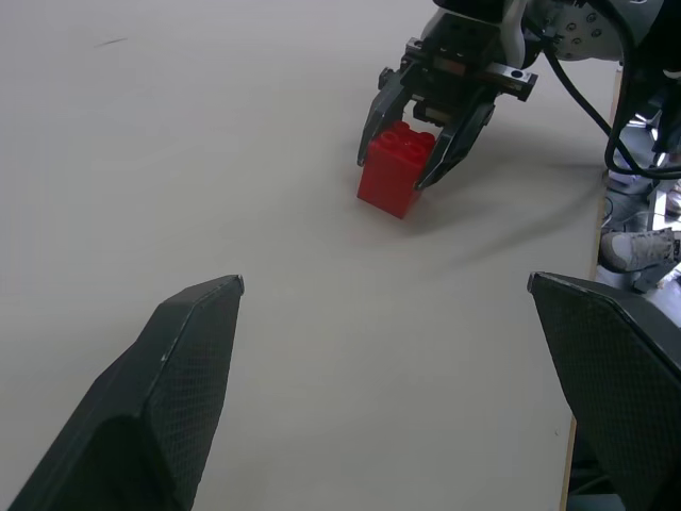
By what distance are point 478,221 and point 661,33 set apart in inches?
6.24

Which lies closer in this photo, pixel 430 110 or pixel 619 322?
pixel 619 322

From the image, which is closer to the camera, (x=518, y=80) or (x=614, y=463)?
(x=614, y=463)

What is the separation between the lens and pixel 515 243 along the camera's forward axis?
9.94 inches

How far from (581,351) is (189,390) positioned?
0.07m

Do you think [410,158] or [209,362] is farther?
[410,158]

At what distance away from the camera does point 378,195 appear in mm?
245

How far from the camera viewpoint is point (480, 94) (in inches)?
9.37

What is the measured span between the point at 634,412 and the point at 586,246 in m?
0.23

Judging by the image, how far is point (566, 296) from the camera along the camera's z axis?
0.09 metres

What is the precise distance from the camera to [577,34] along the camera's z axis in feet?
0.87

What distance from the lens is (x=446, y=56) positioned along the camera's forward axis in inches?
9.37

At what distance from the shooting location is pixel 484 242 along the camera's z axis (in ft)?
0.82

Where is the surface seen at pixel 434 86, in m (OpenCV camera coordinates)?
(0.056, -0.102, 0.250)

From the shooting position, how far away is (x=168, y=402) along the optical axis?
62 mm

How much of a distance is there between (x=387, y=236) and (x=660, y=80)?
0.20m

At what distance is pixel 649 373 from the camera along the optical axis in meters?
0.06

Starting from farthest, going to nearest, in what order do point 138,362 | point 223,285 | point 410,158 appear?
point 410,158, point 223,285, point 138,362

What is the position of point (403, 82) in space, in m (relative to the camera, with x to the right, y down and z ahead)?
(0.038, -0.104, 0.249)

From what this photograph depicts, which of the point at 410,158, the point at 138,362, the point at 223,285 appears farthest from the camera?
the point at 410,158

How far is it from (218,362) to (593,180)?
12.23 inches

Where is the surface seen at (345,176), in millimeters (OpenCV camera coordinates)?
(3, -51, 266)
